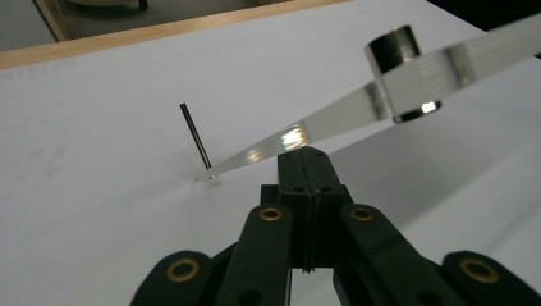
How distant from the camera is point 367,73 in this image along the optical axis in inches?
15.10

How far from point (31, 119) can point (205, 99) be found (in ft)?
0.582

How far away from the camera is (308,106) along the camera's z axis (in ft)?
1.086

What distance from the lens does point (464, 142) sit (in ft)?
1.027

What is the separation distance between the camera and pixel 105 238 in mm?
215

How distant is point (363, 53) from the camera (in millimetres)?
416

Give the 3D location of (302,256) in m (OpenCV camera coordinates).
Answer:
(0.010, 0.032, 0.085)

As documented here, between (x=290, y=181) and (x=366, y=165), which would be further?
(x=366, y=165)

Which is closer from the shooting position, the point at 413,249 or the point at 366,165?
the point at 413,249

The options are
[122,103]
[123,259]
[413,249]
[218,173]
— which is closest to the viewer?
[413,249]

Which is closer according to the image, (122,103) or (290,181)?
(290,181)

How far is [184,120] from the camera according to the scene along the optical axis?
0.300 meters

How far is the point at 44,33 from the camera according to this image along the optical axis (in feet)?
3.703

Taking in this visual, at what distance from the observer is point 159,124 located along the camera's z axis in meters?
0.294

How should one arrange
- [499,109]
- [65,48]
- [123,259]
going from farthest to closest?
[65,48] → [499,109] → [123,259]

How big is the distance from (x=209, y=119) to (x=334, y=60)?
20.6 centimetres

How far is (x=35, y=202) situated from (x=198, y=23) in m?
0.354

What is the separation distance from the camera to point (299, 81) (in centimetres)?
36.0

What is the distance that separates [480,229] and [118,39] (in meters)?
0.508

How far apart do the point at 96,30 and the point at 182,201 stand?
1.642 metres

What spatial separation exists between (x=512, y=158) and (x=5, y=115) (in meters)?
0.542

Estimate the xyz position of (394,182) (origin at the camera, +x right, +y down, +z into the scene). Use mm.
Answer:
(122, 29, 271)

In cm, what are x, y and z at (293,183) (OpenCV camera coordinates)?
(0.7, 1.0, 8.7)
